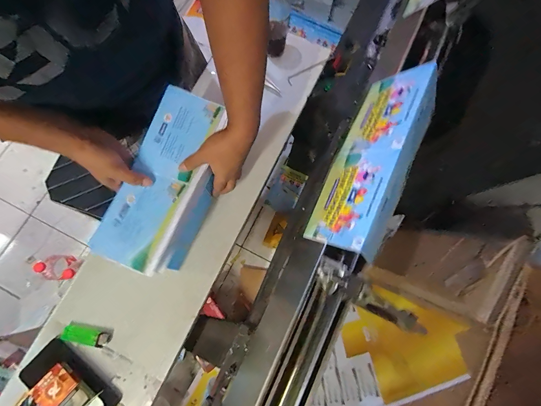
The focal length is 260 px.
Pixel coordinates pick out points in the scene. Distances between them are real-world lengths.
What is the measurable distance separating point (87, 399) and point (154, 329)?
13.3cm

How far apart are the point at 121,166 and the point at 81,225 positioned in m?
0.940

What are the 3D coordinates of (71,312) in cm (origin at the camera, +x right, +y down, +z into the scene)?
(-36.5, 20.1, 47.1)

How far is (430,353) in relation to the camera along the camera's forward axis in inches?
28.49

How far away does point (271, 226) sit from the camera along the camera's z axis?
1034 mm

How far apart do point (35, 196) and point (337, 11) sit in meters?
1.567

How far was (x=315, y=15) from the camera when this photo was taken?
115.3 centimetres

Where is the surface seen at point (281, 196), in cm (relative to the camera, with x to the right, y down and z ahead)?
(4.9, -2.8, 117.4)

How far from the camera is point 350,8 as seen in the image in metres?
1.068

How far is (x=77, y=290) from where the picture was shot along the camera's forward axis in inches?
19.02

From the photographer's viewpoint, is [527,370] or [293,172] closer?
[527,370]

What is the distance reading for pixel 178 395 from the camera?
0.983m

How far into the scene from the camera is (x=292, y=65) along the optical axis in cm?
60.1

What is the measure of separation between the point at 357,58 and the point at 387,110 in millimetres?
473

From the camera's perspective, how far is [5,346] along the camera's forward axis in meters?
0.798

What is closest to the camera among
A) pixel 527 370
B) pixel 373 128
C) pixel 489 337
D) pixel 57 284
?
pixel 373 128

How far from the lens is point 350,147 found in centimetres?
43.0

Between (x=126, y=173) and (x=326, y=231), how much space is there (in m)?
0.325

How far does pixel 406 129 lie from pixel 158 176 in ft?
1.284

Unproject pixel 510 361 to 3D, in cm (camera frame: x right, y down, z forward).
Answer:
(53.9, 35.7, 58.5)

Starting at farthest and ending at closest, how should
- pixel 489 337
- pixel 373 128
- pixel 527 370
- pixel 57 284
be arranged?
pixel 57 284, pixel 489 337, pixel 527 370, pixel 373 128

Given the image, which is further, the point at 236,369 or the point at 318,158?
the point at 318,158

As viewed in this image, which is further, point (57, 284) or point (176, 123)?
point (57, 284)
